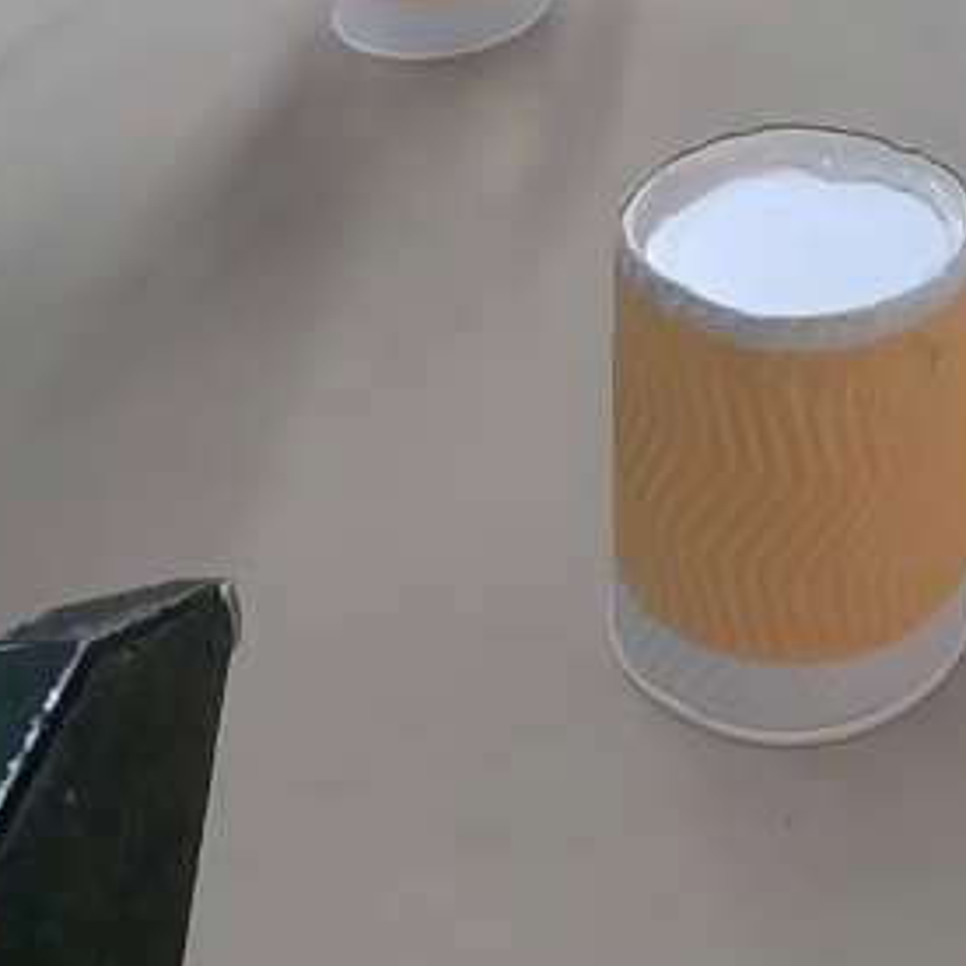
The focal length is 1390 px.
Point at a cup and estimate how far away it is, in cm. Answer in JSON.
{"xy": [796, 278], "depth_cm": 20.9}
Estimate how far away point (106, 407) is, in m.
0.345
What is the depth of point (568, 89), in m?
0.430
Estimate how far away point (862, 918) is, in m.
0.230
